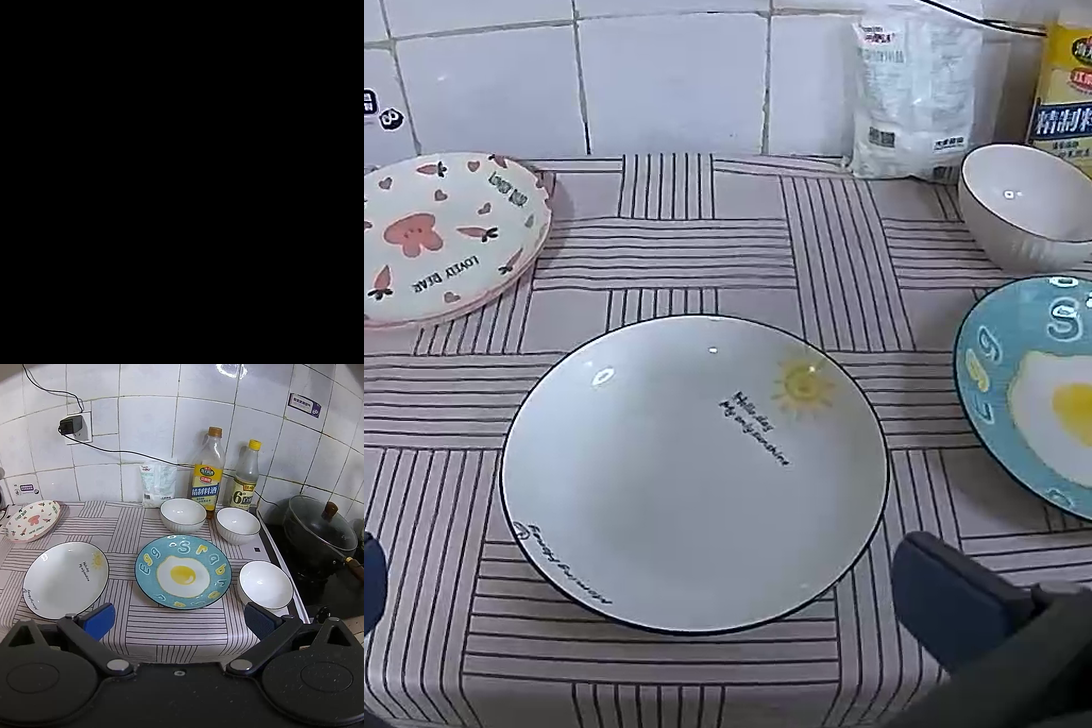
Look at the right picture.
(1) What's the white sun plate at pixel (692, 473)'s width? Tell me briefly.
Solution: Best guess: 205 millimeters.
